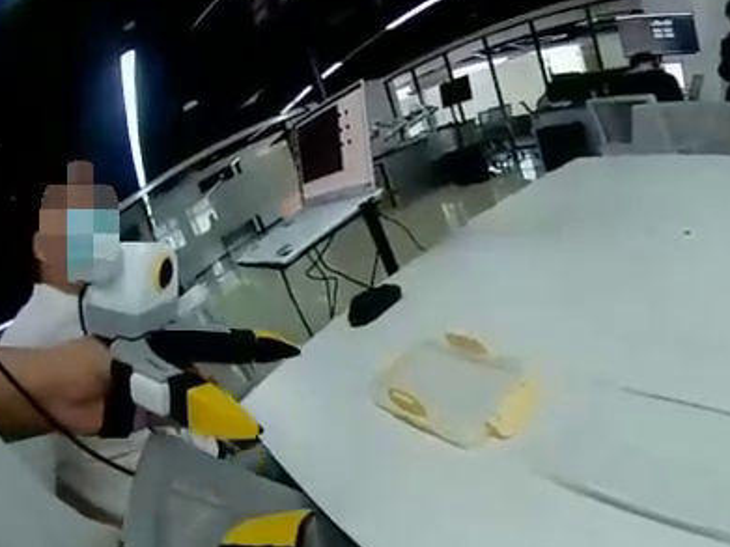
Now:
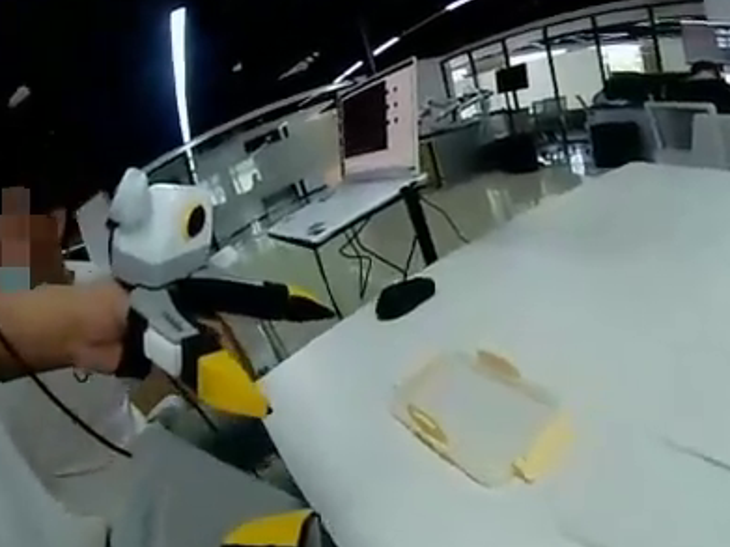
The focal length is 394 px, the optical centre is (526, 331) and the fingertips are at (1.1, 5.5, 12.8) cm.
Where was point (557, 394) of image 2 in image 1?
[525, 362]
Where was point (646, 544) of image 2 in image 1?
[619, 476]
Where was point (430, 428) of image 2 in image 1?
[409, 405]
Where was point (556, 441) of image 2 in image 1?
[528, 402]
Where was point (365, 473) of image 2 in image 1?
[352, 455]
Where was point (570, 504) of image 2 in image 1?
[546, 453]
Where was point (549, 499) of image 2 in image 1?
[525, 451]
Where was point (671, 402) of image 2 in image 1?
[630, 356]
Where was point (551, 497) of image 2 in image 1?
[527, 449]
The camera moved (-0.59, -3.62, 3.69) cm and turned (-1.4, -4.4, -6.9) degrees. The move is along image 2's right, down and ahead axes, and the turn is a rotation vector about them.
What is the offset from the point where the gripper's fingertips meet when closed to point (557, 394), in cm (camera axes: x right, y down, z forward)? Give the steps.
Same point in image 1: (525, 362)
Lens distortion: small
Corrected for the turn = (525, 362) rotated by (1.4, 4.4, 6.9) degrees = (552, 354)
Parallax in y = 354 - 394 = -40 px
Pixels from centre = 354 - 331 = 23 px
Depth = (focal length * move down - pixels from centre * move ahead) / parallax = (394 * (-3.62) - 23 * 3.69) / (-40) = (-1426.28 - 84.87) / (-40) = -1511.15 / (-40) = 37.8 cm
Right of the camera = (x - centre x) * depth / focal length = (557 - 526) * 37.8 / 394 = 3.0 cm
Down from the camera = (y - centre y) * depth / focal length = (394 - 331) * 37.8 / 394 = 6.0 cm
Offset = (right, down, depth) - fingertips = (3.0, 6.0, 37.8) - (1.1, 5.5, 12.8) = (1.9, 0.5, 25.0) cm
If I closed now, would that point be between the fingertips? no
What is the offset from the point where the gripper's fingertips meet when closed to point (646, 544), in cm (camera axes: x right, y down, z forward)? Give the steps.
Same point in image 1: (619, 476)
Lens distortion: too large to triangulate
Depth ~ 23.2 cm
Right of the camera ~ 8.2 cm
Down from the camera ~ 14.5 cm
Offset = (right, down, depth) - fingertips = (8.2, 14.5, 23.2) - (1.1, 5.5, 12.8) = (7.1, 9.0, 10.4) cm
If I closed now, would that point be between the fingertips? no
